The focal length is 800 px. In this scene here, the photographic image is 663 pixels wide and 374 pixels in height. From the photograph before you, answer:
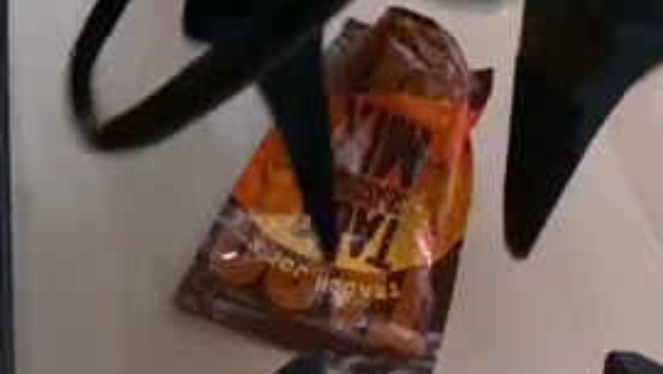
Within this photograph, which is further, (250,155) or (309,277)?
(250,155)

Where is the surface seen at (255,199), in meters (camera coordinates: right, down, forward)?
(-0.024, 0.004, 0.263)

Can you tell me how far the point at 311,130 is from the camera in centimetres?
19.2

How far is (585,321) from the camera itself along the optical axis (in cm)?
25.8

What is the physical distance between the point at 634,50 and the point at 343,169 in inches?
4.24

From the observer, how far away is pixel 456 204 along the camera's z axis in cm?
26.2

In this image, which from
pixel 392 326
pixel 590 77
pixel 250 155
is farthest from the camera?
pixel 250 155

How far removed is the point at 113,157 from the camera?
26.6 centimetres

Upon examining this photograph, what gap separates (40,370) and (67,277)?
30 millimetres

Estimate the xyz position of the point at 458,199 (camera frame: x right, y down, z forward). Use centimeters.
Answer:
(4.3, 0.4, 26.3)

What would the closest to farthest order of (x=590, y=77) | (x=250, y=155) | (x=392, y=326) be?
(x=590, y=77), (x=392, y=326), (x=250, y=155)

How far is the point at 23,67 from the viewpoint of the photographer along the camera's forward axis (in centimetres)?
28.3

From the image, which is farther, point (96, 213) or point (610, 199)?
point (610, 199)

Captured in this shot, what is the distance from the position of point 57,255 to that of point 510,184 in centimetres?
13.5

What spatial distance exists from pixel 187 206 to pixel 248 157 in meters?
0.03

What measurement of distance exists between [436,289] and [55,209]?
12.1 centimetres

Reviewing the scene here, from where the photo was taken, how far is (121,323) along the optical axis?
230 millimetres

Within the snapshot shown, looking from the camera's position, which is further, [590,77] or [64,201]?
[64,201]

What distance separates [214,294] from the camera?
0.789 feet

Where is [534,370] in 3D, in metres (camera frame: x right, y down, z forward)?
(0.064, 0.058, 0.243)

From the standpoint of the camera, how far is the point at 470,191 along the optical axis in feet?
0.88

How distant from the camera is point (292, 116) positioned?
0.19 m
